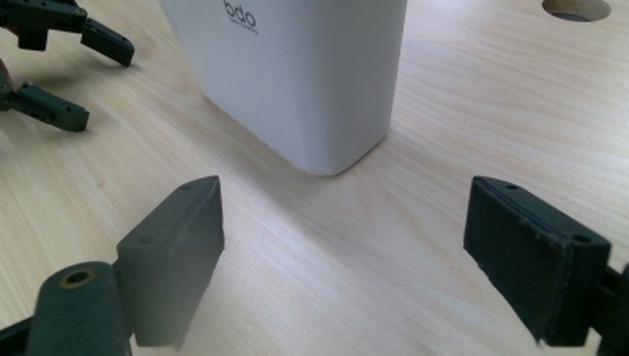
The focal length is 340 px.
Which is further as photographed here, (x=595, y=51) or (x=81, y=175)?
(x=595, y=51)

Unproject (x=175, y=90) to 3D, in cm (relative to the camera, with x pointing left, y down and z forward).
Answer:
(11.0, -7.0, 27.1)

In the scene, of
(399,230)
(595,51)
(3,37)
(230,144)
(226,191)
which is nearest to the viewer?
(399,230)

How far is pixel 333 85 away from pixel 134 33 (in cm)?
28.5

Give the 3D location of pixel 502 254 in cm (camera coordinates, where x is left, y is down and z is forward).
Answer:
(-4.5, 1.8, 8.2)

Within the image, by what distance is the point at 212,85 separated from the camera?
0.736 ft

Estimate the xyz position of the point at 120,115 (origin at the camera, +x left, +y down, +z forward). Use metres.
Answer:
(0.147, -0.047, 0.258)

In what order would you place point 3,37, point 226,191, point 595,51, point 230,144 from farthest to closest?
1. point 3,37
2. point 595,51
3. point 230,144
4. point 226,191

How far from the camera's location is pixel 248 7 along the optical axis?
0.417ft

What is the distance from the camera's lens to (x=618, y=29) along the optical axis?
0.264 meters

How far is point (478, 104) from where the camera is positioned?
228mm

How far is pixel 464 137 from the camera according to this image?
0.694ft

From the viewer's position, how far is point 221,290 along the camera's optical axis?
0.545 feet

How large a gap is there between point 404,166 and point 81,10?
280mm

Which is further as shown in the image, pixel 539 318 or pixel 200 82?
pixel 200 82

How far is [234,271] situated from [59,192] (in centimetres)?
13.4

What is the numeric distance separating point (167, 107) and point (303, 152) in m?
0.134

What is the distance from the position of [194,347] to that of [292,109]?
115 millimetres

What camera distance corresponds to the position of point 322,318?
6.06 inches

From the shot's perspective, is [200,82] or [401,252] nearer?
[401,252]

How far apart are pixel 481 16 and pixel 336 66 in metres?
0.226

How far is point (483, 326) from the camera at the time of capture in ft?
0.479

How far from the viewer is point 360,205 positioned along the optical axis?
188 mm
